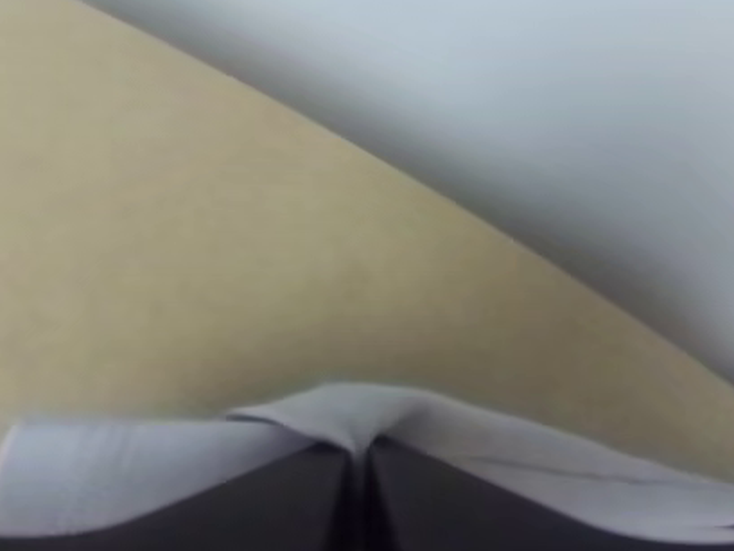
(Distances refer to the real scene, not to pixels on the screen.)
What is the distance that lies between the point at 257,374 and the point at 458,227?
122mm

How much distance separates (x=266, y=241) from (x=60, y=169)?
0.07m

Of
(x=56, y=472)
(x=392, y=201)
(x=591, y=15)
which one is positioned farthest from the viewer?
(x=591, y=15)

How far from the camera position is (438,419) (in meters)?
0.18

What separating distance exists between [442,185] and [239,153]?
31.9 centimetres

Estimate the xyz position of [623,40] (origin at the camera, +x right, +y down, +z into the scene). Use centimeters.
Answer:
(17.8, -16.4, 38.2)

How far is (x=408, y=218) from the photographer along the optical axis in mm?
241

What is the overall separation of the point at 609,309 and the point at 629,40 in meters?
0.21

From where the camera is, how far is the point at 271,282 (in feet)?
0.61

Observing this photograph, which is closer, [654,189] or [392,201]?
[392,201]

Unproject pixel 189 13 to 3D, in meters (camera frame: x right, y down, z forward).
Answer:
(-0.133, -0.198, 0.424)

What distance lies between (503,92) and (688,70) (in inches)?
5.52

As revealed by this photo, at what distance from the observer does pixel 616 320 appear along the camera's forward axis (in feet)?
0.94

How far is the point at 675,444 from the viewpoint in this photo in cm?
25.8

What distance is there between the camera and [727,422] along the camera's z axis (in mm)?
302

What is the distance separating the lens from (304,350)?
0.18 m

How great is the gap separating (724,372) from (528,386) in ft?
1.78

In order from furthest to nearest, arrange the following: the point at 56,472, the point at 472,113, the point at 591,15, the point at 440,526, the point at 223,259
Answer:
the point at 472,113 > the point at 591,15 > the point at 223,259 > the point at 56,472 > the point at 440,526

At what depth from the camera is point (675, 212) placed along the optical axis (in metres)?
0.48

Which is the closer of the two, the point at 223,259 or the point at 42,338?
the point at 42,338

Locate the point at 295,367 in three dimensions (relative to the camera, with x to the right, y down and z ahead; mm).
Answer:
(-20, 26, 174)

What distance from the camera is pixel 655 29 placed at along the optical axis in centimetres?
37.1

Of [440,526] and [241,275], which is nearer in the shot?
[440,526]
